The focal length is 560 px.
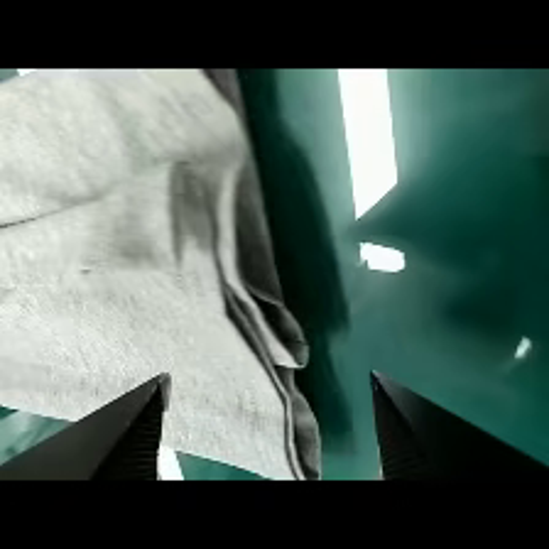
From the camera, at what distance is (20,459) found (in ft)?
0.370

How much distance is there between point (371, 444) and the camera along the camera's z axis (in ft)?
0.667

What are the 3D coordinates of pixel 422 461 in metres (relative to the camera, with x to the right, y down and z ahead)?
(0.041, 0.035, 0.125)

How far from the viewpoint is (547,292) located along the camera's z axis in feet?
0.477

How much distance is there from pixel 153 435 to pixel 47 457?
0.142 ft

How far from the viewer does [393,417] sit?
143 mm

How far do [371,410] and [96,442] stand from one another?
0.108 metres

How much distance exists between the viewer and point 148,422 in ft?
0.486

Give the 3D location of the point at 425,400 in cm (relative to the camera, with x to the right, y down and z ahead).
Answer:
(4.7, 2.4, 14.0)

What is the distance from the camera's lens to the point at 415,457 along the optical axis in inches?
5.11

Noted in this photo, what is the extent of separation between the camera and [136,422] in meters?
0.137

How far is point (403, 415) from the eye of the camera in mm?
135

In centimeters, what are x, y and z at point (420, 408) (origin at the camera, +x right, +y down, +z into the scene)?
(4.4, 2.5, 13.6)

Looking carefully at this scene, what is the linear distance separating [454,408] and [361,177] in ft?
0.255

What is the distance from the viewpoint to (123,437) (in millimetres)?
129
